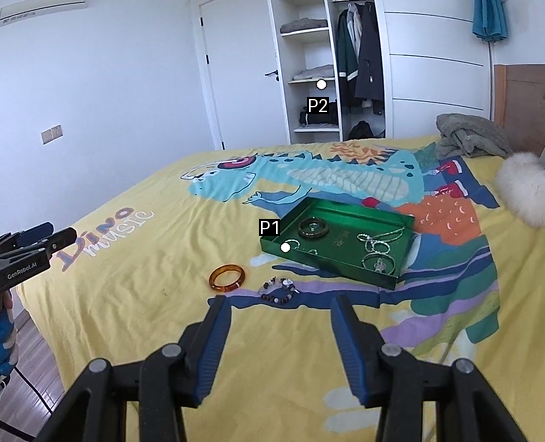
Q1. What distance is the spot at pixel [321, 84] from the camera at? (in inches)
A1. 78.2 inches

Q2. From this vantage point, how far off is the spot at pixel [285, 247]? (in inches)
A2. 21.1 inches

